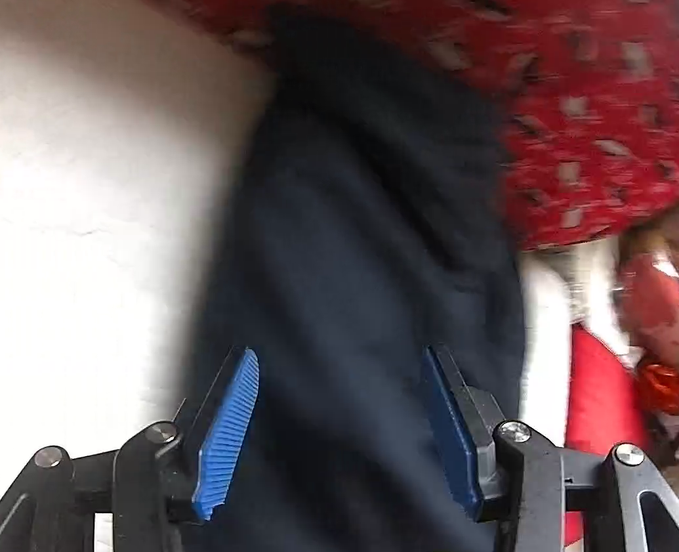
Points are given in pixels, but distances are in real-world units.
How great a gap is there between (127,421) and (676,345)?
84.0 centimetres

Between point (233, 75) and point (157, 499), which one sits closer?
point (157, 499)

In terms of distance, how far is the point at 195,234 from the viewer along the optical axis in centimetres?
19.7

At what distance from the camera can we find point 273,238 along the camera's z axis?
18.9cm

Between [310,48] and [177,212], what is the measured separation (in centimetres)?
13.8

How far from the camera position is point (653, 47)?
0.189 m

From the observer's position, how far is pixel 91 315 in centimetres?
15.5

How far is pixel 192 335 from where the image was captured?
185 mm

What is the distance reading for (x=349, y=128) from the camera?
227mm

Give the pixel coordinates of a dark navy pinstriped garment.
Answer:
(360, 247)

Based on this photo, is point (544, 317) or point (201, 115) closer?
point (201, 115)

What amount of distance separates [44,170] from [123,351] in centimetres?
9.4

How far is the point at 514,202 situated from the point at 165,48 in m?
0.351

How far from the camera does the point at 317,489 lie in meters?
0.168

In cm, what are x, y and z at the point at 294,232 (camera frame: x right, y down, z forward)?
(-2.2, -2.1, 19.4)

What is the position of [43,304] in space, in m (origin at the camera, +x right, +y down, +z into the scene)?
(-0.129, 0.015, 0.141)

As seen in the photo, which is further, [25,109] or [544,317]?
[544,317]

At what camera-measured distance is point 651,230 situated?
2.102ft
